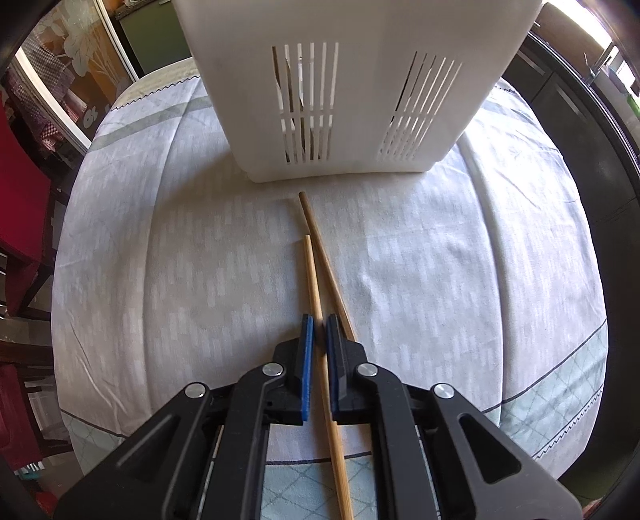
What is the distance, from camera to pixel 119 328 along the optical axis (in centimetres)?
12.5

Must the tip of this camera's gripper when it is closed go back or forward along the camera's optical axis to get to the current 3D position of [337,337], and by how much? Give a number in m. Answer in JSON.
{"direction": "back", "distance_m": 0.029}

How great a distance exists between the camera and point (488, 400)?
117 mm

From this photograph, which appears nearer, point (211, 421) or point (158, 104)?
point (211, 421)

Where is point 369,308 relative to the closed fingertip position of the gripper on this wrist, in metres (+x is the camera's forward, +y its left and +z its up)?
(0.003, -0.029, 0.009)

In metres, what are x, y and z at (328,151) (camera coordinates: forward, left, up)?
(0.127, -0.006, 0.061)

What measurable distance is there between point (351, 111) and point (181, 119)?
172mm

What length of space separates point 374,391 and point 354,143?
0.118 m

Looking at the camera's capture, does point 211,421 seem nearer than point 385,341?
Yes

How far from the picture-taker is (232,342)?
0.127 meters

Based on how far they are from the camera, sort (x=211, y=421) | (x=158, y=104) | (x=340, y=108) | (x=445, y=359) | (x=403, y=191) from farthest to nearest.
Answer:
(x=158, y=104) > (x=403, y=191) > (x=445, y=359) > (x=340, y=108) > (x=211, y=421)

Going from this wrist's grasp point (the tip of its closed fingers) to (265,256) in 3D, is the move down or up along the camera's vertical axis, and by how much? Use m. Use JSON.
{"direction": "up", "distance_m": 0.038}

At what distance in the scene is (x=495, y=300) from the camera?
13.5 cm

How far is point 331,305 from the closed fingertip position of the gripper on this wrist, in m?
0.014

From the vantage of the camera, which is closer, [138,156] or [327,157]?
[327,157]

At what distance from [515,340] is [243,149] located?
215 millimetres

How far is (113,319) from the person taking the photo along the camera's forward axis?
126 mm

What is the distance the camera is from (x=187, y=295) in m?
0.133

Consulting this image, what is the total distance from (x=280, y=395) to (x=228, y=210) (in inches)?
4.60

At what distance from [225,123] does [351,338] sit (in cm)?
12.4

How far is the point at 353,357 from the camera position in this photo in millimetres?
91

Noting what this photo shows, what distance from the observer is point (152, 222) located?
0.478ft

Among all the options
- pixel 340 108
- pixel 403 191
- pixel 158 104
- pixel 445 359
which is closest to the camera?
pixel 340 108

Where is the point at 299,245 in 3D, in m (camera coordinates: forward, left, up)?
(0.142, 0.011, 0.010)

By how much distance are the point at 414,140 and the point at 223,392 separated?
5.90 inches

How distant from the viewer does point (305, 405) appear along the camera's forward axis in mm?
69

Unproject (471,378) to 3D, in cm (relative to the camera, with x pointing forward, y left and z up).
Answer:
(12.2, -9.8, -7.4)
